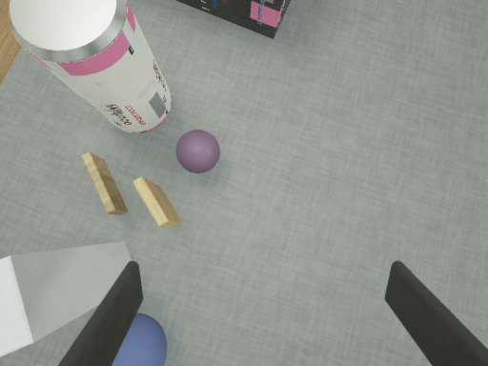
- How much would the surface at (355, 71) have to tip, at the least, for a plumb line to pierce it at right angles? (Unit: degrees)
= 0
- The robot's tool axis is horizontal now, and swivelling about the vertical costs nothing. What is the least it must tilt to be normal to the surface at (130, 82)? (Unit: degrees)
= 0
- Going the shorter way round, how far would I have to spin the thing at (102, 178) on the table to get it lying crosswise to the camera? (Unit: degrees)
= 62
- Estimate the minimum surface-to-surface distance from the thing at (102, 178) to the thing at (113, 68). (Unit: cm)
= 3.3
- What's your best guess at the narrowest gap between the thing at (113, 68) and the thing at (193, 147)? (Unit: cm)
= 3.1
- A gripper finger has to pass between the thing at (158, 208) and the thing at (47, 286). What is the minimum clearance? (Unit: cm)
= 4.5
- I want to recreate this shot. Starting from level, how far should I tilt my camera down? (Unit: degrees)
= 80
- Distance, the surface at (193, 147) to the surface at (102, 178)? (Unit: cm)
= 8.4
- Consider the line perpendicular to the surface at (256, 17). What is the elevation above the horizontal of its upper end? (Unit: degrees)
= 0
